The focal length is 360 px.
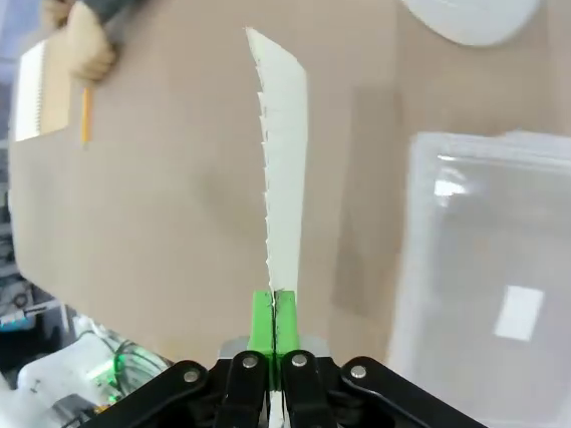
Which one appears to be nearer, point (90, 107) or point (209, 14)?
point (209, 14)

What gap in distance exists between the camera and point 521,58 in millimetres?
244

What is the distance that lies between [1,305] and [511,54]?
11.322 ft

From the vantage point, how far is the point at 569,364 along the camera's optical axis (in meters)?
0.247

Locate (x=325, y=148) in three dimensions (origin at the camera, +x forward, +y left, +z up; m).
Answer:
(0.342, -0.038, 0.062)

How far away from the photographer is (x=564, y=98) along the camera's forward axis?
0.231 meters

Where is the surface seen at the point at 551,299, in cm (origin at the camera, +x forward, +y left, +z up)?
(25.5, -23.6, -7.5)

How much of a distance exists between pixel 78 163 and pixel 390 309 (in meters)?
0.527

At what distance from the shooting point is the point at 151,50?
1.429 feet

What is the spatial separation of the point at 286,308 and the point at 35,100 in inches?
29.96

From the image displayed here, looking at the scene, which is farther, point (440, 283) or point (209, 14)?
point (209, 14)

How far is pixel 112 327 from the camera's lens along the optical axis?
55.2 cm

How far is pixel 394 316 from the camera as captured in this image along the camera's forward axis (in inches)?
12.93

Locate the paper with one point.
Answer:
(281, 165)

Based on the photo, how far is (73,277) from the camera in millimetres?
596

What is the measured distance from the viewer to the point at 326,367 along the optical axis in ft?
0.331

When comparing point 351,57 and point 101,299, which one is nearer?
point 351,57

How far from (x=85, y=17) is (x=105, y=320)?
1.604 ft
